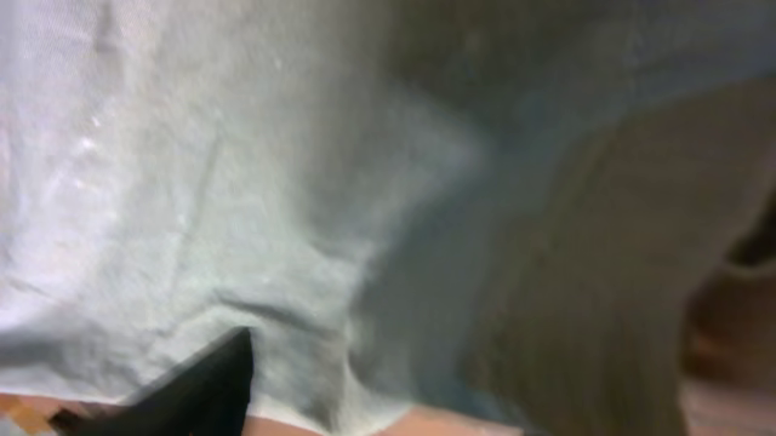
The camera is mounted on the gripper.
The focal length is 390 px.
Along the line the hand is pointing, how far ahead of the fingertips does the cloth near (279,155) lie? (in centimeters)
About 3.1 cm, forward only.
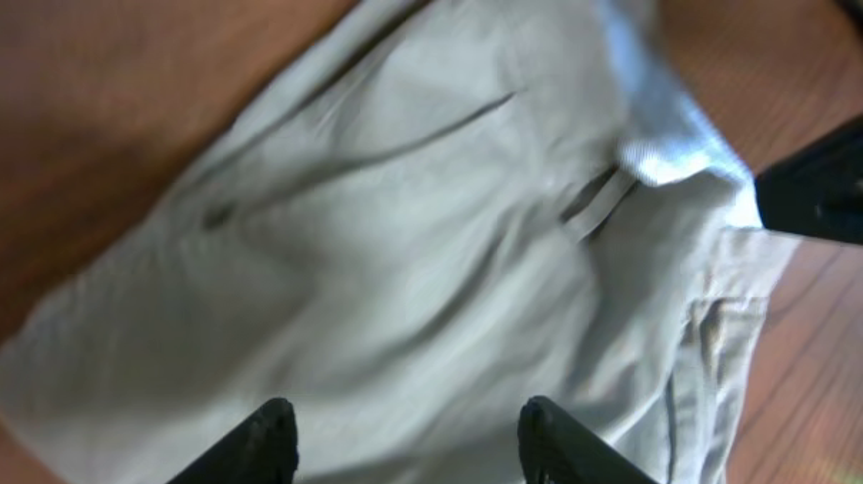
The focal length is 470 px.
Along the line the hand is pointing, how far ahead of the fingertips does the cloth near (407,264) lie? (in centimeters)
About 11.4 cm, forward only.
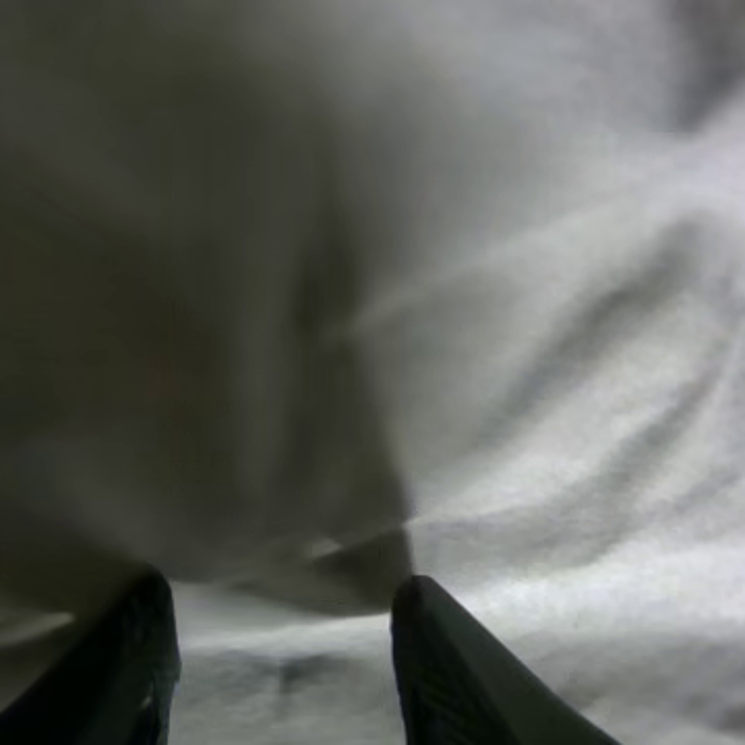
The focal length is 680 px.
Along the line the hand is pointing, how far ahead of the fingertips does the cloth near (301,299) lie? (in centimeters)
About 1.9 cm, forward only.
